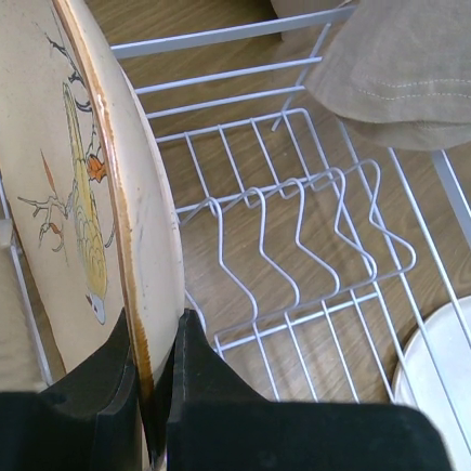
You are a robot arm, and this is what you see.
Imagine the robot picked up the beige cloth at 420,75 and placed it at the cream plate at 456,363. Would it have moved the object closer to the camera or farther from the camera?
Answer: farther
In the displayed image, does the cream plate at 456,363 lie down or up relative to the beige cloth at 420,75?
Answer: down
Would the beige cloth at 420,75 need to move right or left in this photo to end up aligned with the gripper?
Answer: left
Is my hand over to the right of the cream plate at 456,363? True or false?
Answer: false
